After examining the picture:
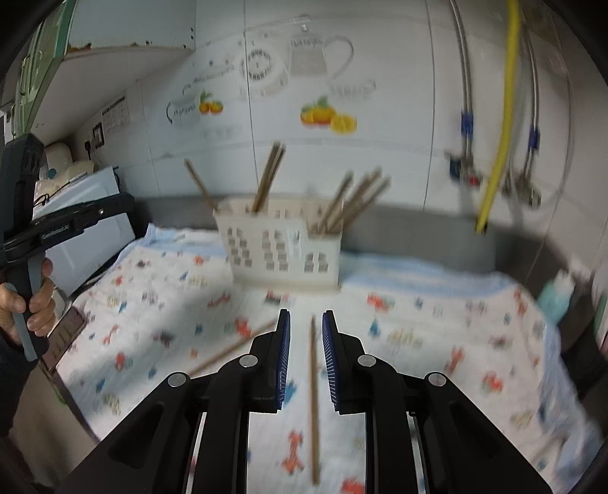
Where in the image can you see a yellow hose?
(501, 151)

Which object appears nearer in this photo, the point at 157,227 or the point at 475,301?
the point at 475,301

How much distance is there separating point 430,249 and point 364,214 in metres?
0.148

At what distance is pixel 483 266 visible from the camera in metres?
0.379

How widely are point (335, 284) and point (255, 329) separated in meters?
0.147

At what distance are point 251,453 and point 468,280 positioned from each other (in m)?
0.465

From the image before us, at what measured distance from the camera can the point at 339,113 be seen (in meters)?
0.339

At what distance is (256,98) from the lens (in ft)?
1.168

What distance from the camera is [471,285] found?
1.211 ft

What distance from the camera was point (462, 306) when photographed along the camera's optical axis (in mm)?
329

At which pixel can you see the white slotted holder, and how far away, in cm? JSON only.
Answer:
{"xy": [282, 243], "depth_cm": 33.7}

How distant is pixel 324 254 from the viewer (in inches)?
13.53

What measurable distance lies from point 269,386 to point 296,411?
209mm

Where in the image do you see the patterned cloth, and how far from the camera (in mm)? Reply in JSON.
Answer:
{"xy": [437, 342], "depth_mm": 282}

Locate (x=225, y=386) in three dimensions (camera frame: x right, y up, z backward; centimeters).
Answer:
(-2.4, -3.9, -6.1)

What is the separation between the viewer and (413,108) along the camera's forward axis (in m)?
0.294

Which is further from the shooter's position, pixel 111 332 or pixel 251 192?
pixel 251 192

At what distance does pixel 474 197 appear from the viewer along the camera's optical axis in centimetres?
33.9

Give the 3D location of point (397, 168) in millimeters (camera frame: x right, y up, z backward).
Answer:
(165, 158, -365)

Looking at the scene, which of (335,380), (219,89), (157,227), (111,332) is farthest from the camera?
(157,227)
